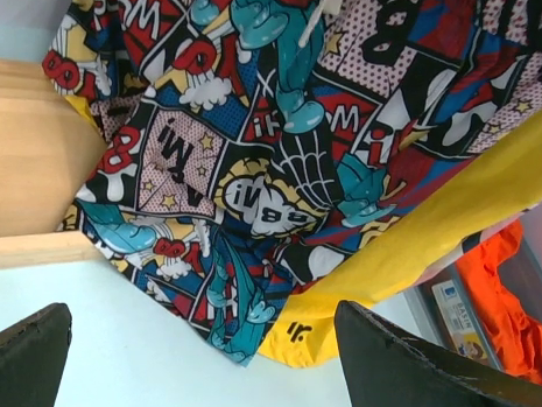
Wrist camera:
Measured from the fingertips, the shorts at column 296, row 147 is 32 cm away.
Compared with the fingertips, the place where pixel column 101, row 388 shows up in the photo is lower.
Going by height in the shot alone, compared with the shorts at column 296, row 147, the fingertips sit lower.
